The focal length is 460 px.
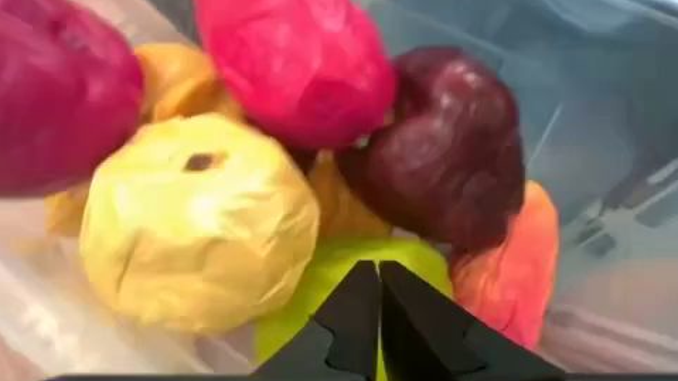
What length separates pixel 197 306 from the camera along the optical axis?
0.382ft

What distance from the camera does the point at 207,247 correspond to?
4.41 inches

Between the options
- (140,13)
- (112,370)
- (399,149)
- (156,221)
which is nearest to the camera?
(156,221)

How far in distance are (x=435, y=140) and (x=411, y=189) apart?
1.6cm

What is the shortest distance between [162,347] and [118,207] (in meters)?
0.15

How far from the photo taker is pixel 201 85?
14.6 centimetres

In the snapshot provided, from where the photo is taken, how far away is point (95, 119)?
0.415 ft

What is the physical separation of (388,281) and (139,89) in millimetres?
96

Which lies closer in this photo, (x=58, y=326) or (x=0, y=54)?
(x=0, y=54)

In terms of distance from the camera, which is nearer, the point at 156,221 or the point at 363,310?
the point at 363,310

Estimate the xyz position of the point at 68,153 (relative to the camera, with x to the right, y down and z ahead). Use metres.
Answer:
(-0.075, -0.010, 0.126)

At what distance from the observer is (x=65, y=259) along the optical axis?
26.0cm

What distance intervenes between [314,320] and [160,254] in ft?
0.19

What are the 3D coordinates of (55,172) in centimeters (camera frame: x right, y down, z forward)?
(-7.9, -0.5, 12.8)

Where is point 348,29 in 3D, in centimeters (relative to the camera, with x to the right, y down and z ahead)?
(0.3, -4.5, 12.9)

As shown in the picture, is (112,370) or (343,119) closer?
(343,119)

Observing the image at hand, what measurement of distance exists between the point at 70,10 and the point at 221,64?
0.144 feet

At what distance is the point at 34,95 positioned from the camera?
0.382 feet

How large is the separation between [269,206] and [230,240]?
0.043 ft

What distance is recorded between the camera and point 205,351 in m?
0.23

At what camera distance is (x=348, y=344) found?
0.213 ft

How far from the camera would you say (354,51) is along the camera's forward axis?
127mm

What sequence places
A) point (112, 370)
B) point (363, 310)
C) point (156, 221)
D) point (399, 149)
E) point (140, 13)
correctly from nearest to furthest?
point (363, 310), point (156, 221), point (399, 149), point (112, 370), point (140, 13)
